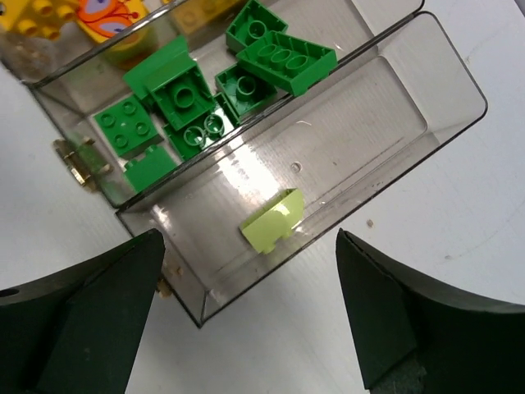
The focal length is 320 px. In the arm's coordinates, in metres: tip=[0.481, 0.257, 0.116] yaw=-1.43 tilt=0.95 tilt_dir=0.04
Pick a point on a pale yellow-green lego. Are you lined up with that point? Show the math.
Pale yellow-green lego: pixel (274, 222)
Where the gripper would land if it went straight down: (237, 231)
Gap right in the image ≈ 0.023 m
Gap up in the image ≈ 0.007 m
Image right, in the arm's axes = (cos(yaw), sin(yaw)) = (cos(-1.43), sin(-1.43)) = (0.140, -0.990)
Image up, in the arm's axes = (-sin(yaw), cos(yaw)) = (0.990, 0.140)
Move = gap right · image right + gap up · image up = 0.023 · (0.140, -0.990) + 0.007 · (0.990, 0.140) = (0.010, -0.022) m
New position = tip + move = (0.481, 0.257) + (0.010, -0.022) = (0.491, 0.235) m
Length of the move = √(0.010² + (-0.022)²) = 0.024 m
Lined up (within 0.02 m)? 0.024 ≥ 0.02, so no
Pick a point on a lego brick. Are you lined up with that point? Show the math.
Lego brick: pixel (290, 63)
Where the gripper would land if it went straight down: (237, 231)
Gap right in the image ≈ 0.026 m
Gap up in the image ≈ 0.098 m
Image right, in the arm's axes = (cos(yaw), sin(yaw)) = (cos(-1.43), sin(-1.43)) = (0.140, -0.990)
Image up, in the arm's axes = (-sin(yaw), cos(yaw)) = (0.990, 0.140)
Move = gap right · image right + gap up · image up = 0.026 · (0.140, -0.990) + 0.098 · (0.990, 0.140) = (0.101, -0.012) m
New position = tip + move = (0.481, 0.257) + (0.101, -0.012) = (0.582, 0.245) m
Length of the move = √(0.101² + (-0.012)²) = 0.102 m
Lined up (within 0.02 m)? 0.102 ≥ 0.02, so no
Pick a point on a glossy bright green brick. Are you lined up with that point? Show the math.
Glossy bright green brick: pixel (126, 125)
Where the gripper would land if it went straight down: (237, 231)
Gap right in the image ≈ -0.076 m
Gap up in the image ≈ 0.071 m
Image right, in the arm's axes = (cos(yaw), sin(yaw)) = (cos(-1.43), sin(-1.43)) = (0.140, -0.990)
Image up, in the arm's axes = (-sin(yaw), cos(yaw)) = (0.990, 0.140)
Move = gap right · image right + gap up · image up = -0.076 · (0.140, -0.990) + 0.071 · (0.990, 0.140) = (0.060, 0.085) m
New position = tip + move = (0.481, 0.257) + (0.060, 0.085) = (0.541, 0.342) m
Length of the move = √(0.060² + 0.085²) = 0.104 m
Lined up (within 0.02 m)? 0.104 ≥ 0.02, so no
